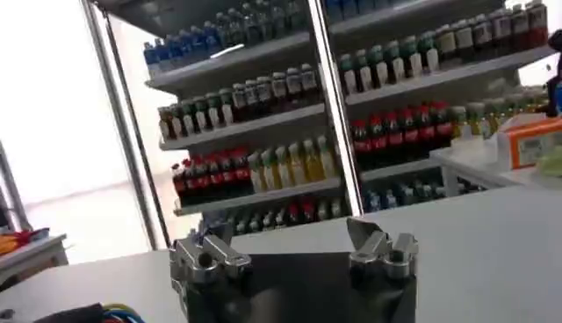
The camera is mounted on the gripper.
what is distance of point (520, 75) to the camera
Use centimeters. 147.7 cm
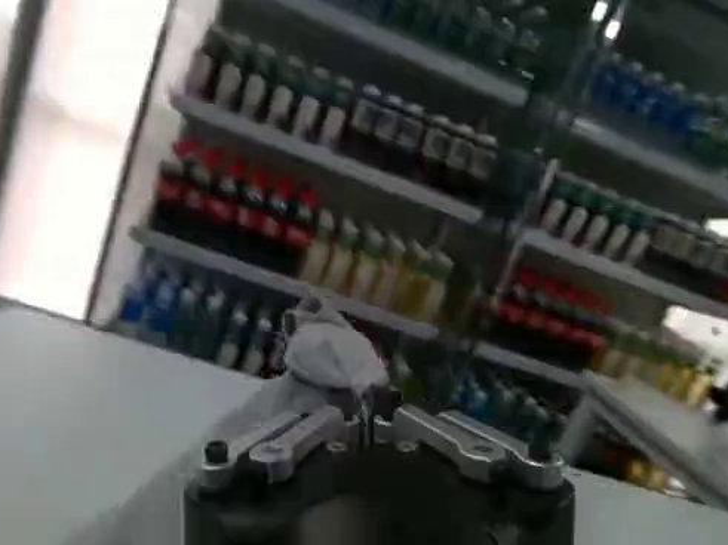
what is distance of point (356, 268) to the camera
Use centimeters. 137.0 cm
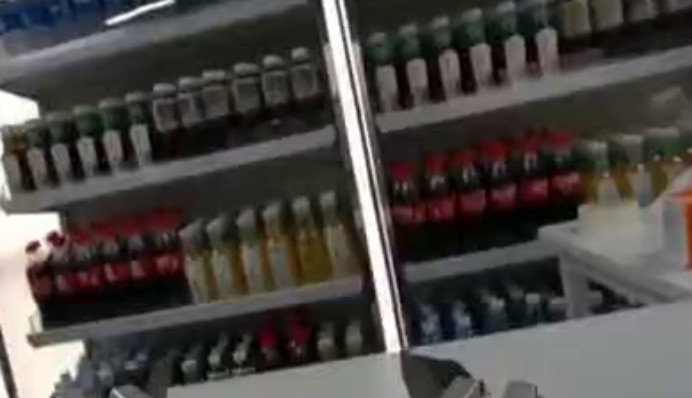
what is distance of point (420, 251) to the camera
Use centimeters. 141.8 cm
